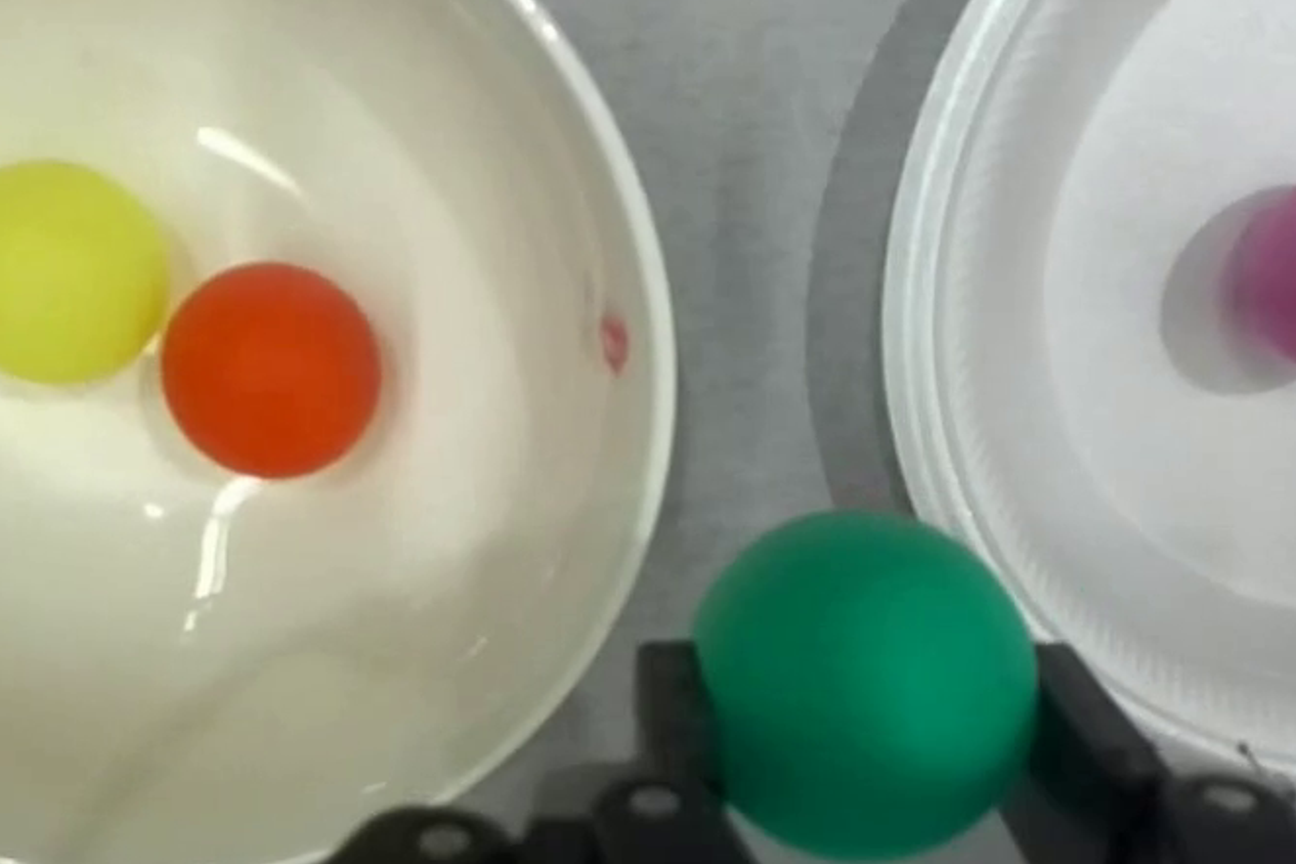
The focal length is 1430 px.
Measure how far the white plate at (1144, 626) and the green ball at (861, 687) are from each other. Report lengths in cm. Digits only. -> 18.1
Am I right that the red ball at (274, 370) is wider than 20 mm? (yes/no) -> yes
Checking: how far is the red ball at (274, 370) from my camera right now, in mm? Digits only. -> 252
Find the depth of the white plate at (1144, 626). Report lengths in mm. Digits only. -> 306
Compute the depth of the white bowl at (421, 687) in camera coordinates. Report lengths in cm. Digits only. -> 26.3
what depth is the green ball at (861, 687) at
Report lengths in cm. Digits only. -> 15.0
